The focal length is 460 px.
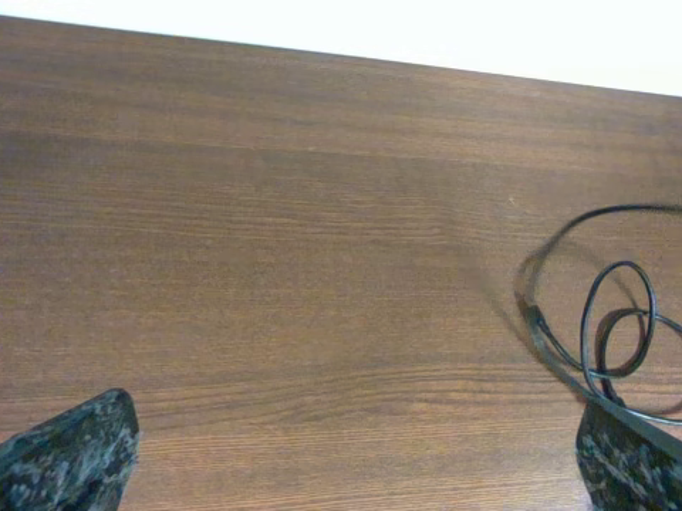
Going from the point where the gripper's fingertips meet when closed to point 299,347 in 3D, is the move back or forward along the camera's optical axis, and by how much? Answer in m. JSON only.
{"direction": "forward", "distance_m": 0.321}

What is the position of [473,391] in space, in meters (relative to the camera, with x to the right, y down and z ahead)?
(0.125, 0.127, 0.426)

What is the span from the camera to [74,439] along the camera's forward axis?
0.076 metres

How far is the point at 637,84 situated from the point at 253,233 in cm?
58.4

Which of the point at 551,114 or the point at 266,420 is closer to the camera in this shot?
the point at 266,420

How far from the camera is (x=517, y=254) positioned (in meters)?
0.495

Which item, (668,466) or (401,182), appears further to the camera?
(401,182)

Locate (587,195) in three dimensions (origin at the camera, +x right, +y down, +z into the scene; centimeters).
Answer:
(30.3, -7.4, 54.7)

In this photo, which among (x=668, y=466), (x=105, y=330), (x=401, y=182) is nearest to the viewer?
(x=668, y=466)

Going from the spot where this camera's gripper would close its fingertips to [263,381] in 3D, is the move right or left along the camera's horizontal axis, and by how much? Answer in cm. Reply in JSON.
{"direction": "left", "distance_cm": 7.0}

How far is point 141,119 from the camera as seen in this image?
483 millimetres

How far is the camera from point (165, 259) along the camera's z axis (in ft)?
1.406

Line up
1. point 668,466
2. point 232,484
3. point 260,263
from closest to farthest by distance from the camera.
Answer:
1. point 668,466
2. point 232,484
3. point 260,263

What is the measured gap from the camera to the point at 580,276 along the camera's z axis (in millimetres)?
498

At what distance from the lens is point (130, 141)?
1.545 feet

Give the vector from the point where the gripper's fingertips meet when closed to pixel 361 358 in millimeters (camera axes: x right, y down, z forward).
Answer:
(15, 60, 326)

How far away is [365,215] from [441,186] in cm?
9.8

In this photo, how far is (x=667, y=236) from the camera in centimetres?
54.3

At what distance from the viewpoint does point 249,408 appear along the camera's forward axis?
1.275 ft

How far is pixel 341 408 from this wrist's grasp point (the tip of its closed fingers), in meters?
0.321

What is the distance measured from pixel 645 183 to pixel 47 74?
706 mm

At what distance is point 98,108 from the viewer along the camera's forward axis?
480 millimetres

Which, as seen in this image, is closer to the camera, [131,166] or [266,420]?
[266,420]

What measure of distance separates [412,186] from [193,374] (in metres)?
0.291

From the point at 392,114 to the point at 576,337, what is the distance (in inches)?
12.67

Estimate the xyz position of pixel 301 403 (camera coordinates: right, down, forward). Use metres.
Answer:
(-0.033, 0.127, 0.397)

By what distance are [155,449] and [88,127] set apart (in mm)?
316
